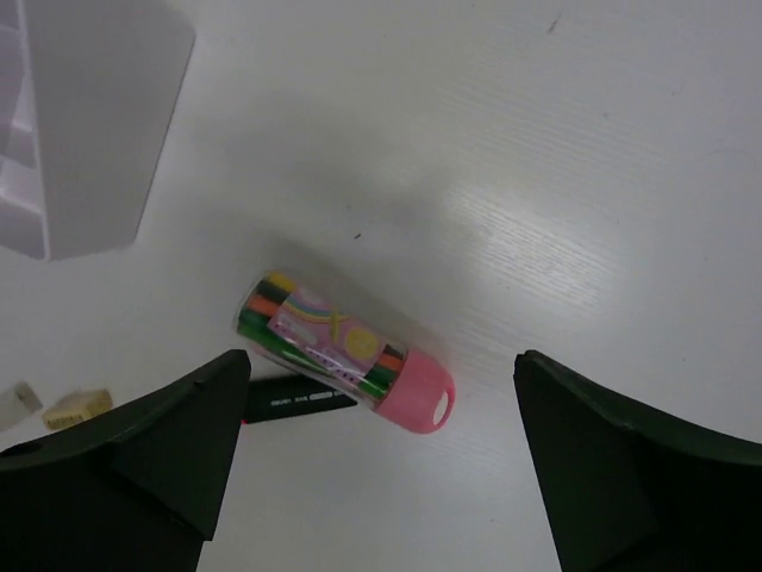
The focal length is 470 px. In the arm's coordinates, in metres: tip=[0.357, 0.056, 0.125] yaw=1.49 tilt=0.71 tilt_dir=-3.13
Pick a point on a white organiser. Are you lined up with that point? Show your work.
White organiser: pixel (93, 68)
Going straight down, the gripper lands at: (401, 292)
Offset right in the image ≈ -0.130 m
Offset up in the image ≈ 0.110 m
Image right, in the arm's axes = (cos(yaw), sin(yaw)) = (cos(1.49), sin(1.49)) = (0.081, 0.997)
Image up, in the arm's axes = (-sin(yaw), cos(yaw)) = (-0.997, 0.081)
Move = offset right × image right + offset up × image up = -0.130 × (0.081, 0.997) + 0.110 × (-0.997, 0.081) = (-0.120, -0.121) m
New position = tip + move = (0.357, 0.056) + (-0.120, -0.121) = (0.237, -0.065) m
Length of the move = √((-0.120)² + (-0.121)²) = 0.170 m
Lined up (within 0.02 m)? 0.170 ≥ 0.02, so no
